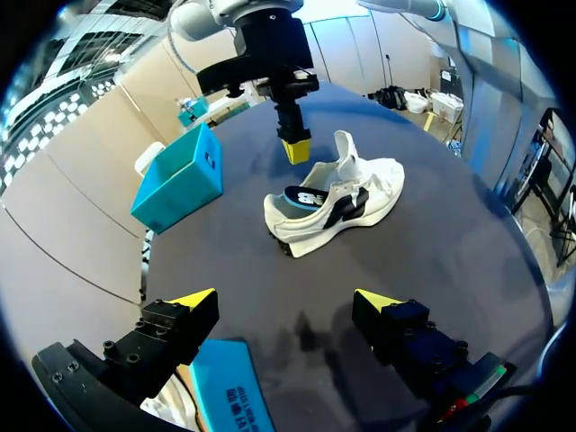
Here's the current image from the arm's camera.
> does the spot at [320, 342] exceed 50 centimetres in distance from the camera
no
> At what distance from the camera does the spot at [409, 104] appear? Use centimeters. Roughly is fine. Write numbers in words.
one hundred sixty-four centimetres
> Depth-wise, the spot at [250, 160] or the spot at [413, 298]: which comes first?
the spot at [413, 298]
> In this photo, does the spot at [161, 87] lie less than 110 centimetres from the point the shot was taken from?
no
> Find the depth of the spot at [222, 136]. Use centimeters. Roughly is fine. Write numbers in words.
eighty-two centimetres
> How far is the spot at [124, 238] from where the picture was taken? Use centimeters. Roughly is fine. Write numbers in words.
one hundred fifty-two centimetres
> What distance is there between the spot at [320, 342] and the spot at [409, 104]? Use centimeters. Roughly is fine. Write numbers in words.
two hundred fifty-seven centimetres
